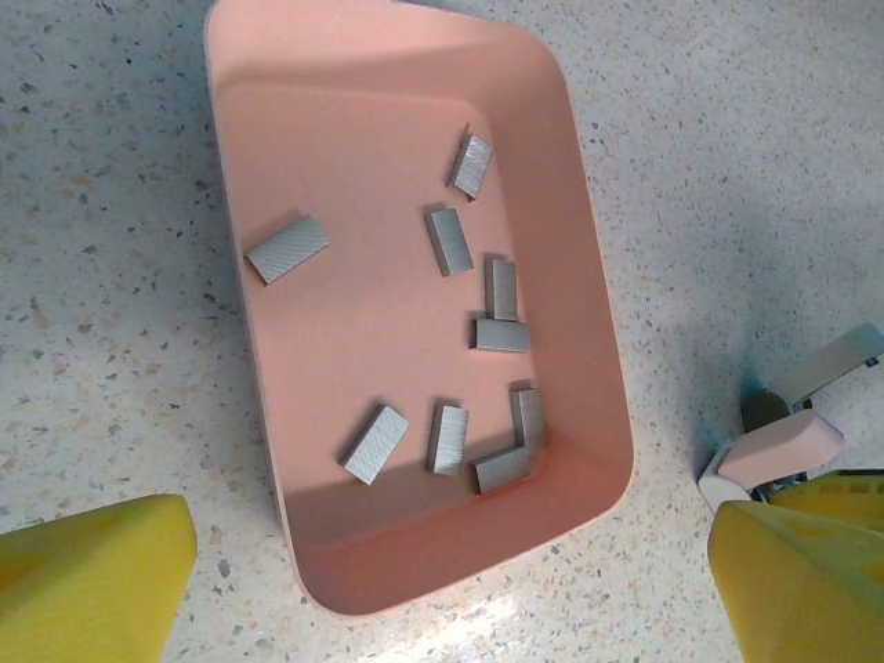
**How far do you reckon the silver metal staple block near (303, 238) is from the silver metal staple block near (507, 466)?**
Measured point to point, the silver metal staple block near (303, 238) and the silver metal staple block near (507, 466) are 11.9 centimeters apart.

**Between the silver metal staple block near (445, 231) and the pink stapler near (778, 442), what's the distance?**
The actual distance between the silver metal staple block near (445, 231) and the pink stapler near (778, 442) is close to 18.0 centimeters.

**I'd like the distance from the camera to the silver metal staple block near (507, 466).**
The range from the camera to the silver metal staple block near (507, 466) is 21.8 centimeters.

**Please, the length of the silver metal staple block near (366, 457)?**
The longest visible dimension of the silver metal staple block near (366, 457) is 2.6 centimeters.

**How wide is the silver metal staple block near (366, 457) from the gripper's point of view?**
A grasp on the silver metal staple block near (366, 457) requires a jaw opening of about 1.3 centimeters.

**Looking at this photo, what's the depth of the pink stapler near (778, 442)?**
The camera's distance to the pink stapler near (778, 442) comes out to 24.4 centimeters.

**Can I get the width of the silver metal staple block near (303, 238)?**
From the image, the width of the silver metal staple block near (303, 238) is estimated at 1.3 centimeters.

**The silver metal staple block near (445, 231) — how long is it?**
The longest measurement of the silver metal staple block near (445, 231) is around 2.6 centimeters.

